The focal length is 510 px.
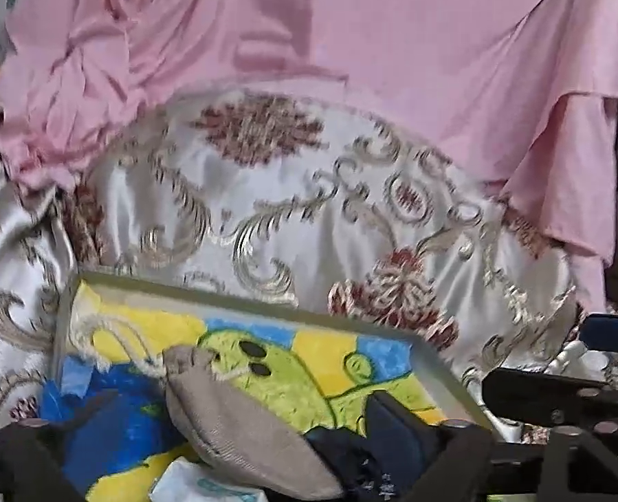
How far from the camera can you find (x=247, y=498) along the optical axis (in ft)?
0.722

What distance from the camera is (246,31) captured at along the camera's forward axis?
2.827ft

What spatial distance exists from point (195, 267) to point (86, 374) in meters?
0.175

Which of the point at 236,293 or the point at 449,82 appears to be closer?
the point at 236,293

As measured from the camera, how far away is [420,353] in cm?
50.3

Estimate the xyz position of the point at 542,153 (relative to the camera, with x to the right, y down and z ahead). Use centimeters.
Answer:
(38.4, -16.0, 77.4)

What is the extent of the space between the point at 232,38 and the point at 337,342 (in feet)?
2.060

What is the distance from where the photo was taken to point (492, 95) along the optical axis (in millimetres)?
898

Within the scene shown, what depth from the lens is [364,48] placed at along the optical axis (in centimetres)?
85.9

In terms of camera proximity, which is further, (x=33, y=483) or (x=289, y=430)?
(x=289, y=430)

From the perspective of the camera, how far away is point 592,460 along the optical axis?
0.266ft

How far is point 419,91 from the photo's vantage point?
886mm

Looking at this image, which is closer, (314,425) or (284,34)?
(314,425)

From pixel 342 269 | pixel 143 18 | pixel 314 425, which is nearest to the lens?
pixel 314 425

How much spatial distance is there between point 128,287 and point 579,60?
2.348 feet

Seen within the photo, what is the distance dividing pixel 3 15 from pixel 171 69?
0.440 meters

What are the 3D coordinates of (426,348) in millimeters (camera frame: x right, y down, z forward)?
(118, 95, 499)

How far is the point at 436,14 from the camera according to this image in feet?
2.855

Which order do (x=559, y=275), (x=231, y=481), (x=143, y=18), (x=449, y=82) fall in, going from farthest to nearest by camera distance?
(x=449, y=82) → (x=143, y=18) → (x=559, y=275) → (x=231, y=481)

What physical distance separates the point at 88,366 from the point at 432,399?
0.317 metres

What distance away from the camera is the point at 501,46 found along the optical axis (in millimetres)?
893

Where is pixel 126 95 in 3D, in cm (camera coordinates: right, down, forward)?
(-27.3, -24.1, 72.7)

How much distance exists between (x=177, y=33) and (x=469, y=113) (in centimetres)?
54.2
